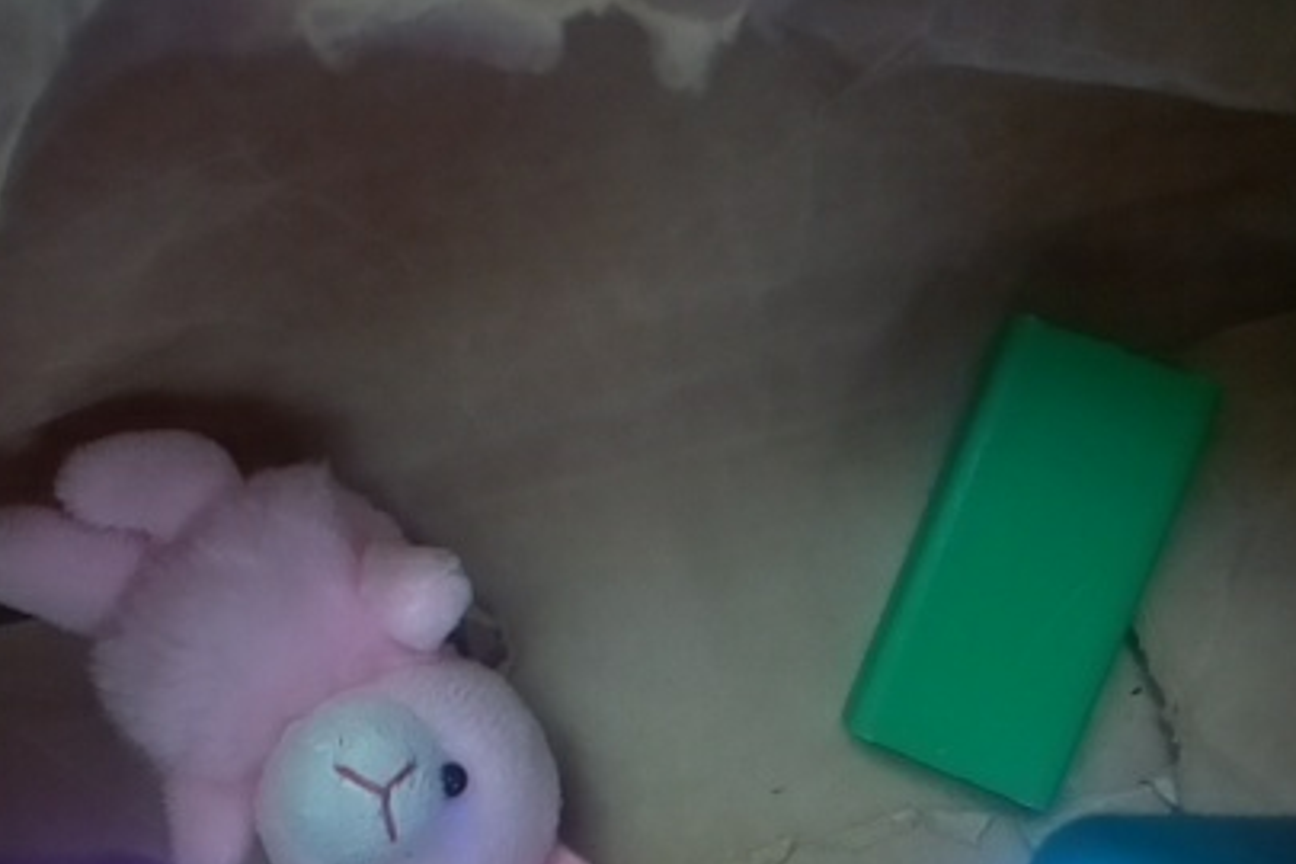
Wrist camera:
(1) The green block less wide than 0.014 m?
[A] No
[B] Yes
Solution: [A] No
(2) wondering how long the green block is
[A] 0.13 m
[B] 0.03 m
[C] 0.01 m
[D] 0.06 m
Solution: [D] 0.06 m
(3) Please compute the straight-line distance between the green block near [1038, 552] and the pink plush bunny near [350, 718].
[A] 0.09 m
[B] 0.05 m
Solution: [A] 0.09 m
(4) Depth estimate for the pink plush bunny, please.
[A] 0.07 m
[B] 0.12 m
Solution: [B] 0.12 m
